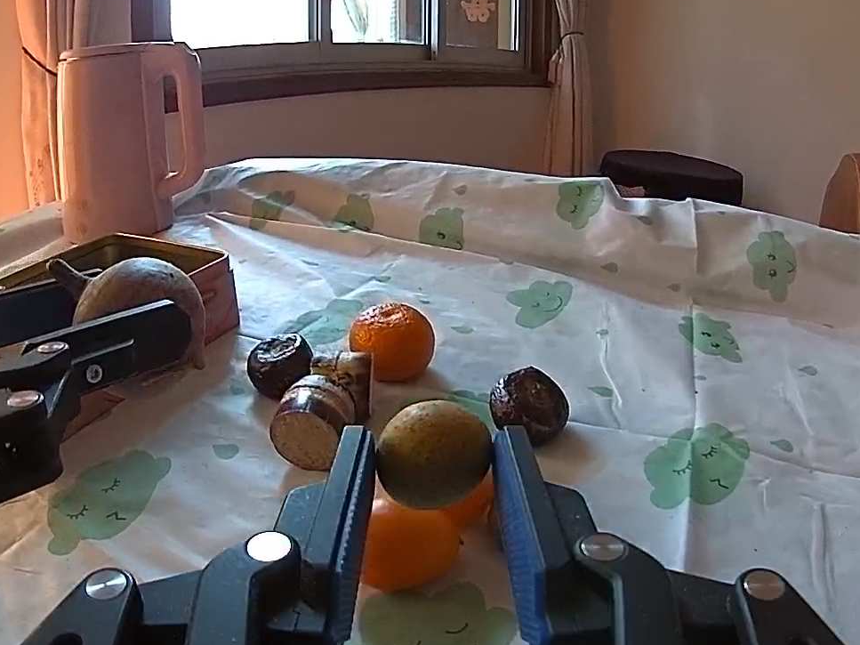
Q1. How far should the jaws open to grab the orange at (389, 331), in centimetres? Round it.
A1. Probably around 4 centimetres.

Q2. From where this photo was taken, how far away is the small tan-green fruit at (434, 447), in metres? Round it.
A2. Roughly 0.12 metres.

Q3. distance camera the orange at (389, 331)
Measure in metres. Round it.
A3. The depth is 0.28 metres.

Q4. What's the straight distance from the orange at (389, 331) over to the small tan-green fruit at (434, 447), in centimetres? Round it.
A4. I get 17 centimetres.

